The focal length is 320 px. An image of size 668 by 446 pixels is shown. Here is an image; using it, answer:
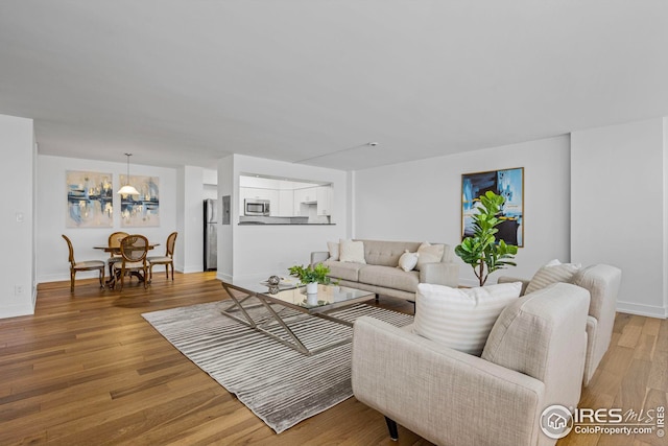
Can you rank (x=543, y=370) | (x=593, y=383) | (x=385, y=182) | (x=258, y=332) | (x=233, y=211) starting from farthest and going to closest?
(x=385, y=182) → (x=233, y=211) → (x=258, y=332) → (x=593, y=383) → (x=543, y=370)

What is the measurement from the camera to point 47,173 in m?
6.14

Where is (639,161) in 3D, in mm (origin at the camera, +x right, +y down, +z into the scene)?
(3825, -772, 4059)

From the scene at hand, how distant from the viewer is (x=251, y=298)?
15.2ft

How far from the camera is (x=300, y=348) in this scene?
9.20ft

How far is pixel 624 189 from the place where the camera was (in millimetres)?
4156

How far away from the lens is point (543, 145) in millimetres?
4969

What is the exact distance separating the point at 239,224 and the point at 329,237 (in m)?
2.37

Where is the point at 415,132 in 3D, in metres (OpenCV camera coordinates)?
(1.17, -1.30, 4.64)

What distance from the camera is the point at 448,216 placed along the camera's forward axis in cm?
612

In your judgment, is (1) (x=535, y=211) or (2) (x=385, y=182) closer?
(1) (x=535, y=211)

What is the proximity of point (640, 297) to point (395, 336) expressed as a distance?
4428 mm

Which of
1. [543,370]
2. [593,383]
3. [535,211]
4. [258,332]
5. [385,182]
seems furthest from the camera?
[385,182]

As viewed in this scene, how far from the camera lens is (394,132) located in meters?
4.64

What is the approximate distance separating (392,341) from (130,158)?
6.76 m

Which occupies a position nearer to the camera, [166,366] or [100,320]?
[166,366]

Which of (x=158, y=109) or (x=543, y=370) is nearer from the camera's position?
(x=543, y=370)

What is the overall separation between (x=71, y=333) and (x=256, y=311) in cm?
185

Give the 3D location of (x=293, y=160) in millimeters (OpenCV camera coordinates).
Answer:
(-831, -1295, 6699)

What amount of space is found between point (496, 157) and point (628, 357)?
140 inches

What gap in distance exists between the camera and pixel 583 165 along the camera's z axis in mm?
4465

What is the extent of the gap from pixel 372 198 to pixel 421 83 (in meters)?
4.69

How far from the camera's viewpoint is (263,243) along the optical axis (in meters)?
6.53
